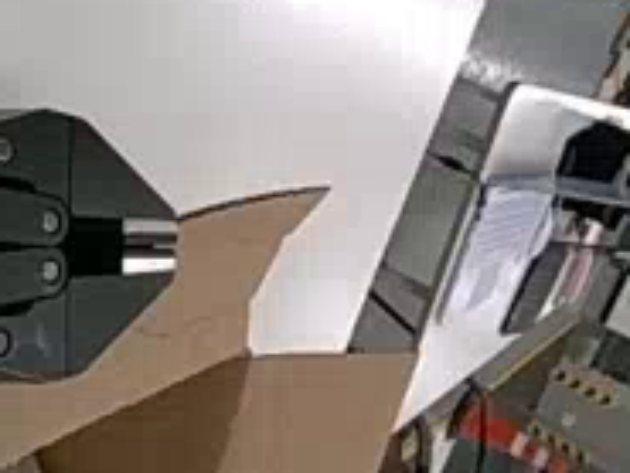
Of the point at [417, 66] and the point at [577, 335], the more remote from the camera is the point at [577, 335].
The point at [73, 18] lies at roughly 0.28 metres from the camera.
Of the two, the point at [430, 389] and the point at [315, 56], the one nearest the camera is the point at [315, 56].
The point at [614, 393] appears at a camera distance of 7.49 metres.
The picture puts the point at [560, 393] at a depth of 7.61 metres.
The 3D distance between the point at [315, 56] and the point at [73, 18] comes to 0.15 metres.
